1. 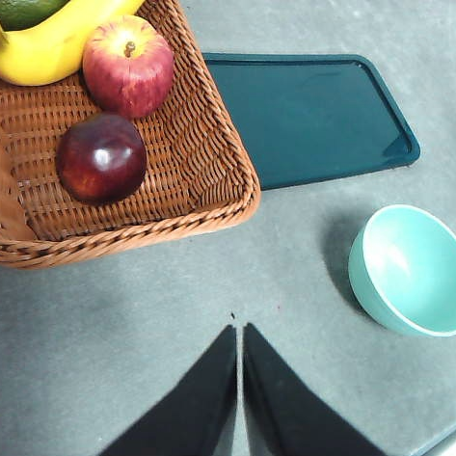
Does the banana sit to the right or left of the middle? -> Left.
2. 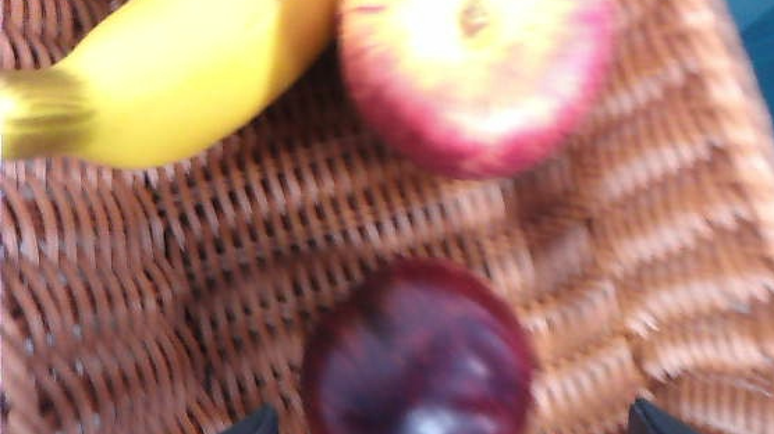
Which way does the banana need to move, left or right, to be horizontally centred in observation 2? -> Right.
